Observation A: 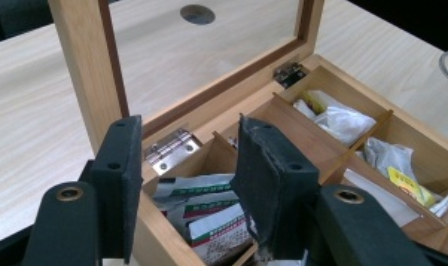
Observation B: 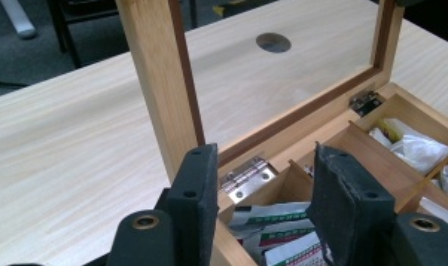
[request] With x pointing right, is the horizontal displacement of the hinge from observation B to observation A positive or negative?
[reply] Negative
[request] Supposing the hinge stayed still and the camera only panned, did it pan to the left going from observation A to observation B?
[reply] Yes
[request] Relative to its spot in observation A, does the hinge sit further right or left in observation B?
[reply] Right
